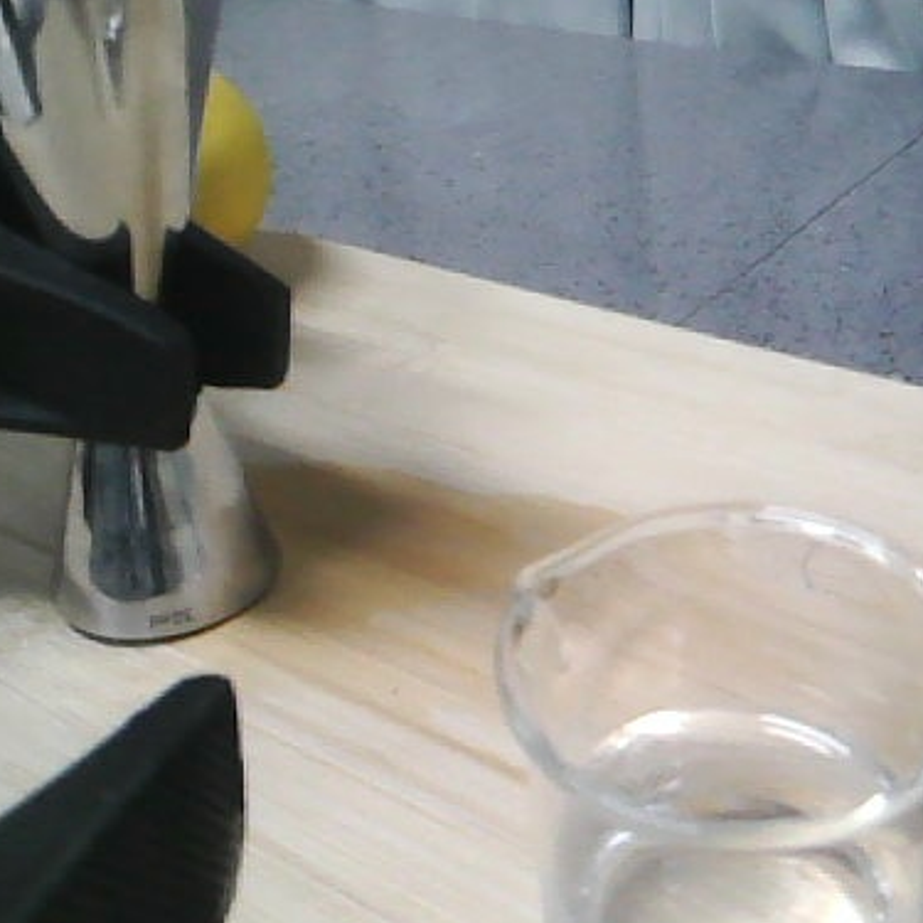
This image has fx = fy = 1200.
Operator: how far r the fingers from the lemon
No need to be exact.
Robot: 26 cm
